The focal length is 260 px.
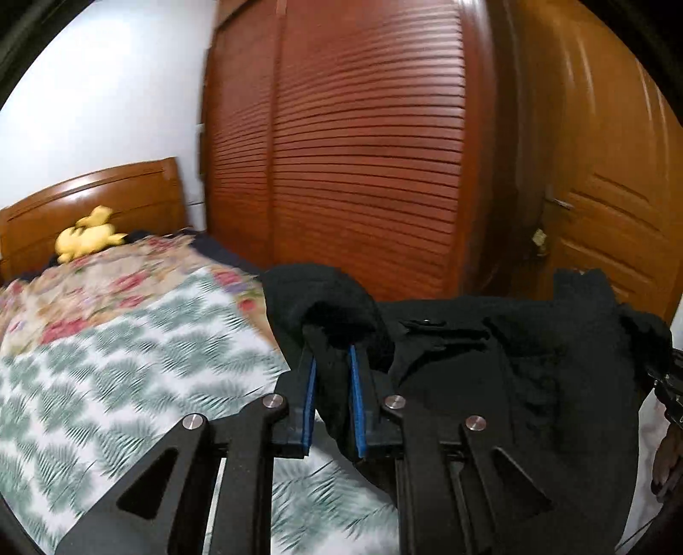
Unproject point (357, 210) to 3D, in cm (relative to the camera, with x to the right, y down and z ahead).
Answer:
(5.8, -20.0, 66.0)

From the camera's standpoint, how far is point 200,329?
1.937 feet

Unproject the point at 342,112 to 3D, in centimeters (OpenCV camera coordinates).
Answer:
(2.0, -45.9, 57.9)

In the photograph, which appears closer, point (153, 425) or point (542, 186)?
point (153, 425)

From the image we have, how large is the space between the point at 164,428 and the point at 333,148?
2.478 ft

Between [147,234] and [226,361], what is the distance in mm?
1216

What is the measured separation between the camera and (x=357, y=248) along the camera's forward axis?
0.698 meters

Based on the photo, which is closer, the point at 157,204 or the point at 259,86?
the point at 259,86

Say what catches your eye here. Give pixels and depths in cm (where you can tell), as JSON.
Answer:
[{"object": "wooden headboard", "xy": [98, 201]}, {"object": "large black garment", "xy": [491, 384]}, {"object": "wooden door", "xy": [619, 192]}, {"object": "bed", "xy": [128, 350], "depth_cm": 50.1}, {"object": "louvred wooden wardrobe", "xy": [363, 150], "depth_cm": 58.4}, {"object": "yellow plush toy", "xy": [88, 237]}]

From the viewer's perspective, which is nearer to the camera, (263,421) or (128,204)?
(263,421)

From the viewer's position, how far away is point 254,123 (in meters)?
0.859

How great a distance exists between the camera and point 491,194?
0.494 m

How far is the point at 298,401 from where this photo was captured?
83 millimetres

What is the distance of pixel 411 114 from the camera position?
0.466 meters

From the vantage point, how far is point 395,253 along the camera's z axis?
2.043 ft

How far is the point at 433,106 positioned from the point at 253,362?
661 millimetres

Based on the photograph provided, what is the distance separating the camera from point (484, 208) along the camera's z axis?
1.572 ft

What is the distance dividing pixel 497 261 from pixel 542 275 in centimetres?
26.4
